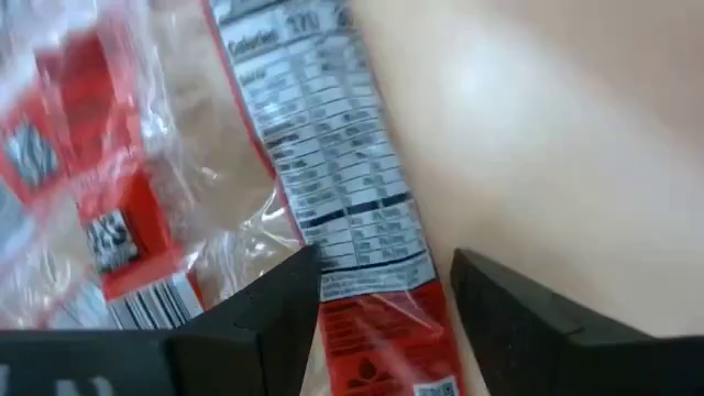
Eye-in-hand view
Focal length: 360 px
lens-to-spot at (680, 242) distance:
0.09m
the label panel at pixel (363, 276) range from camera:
0.10m
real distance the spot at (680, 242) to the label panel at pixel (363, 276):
0.08m
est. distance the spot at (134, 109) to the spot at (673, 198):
0.16m
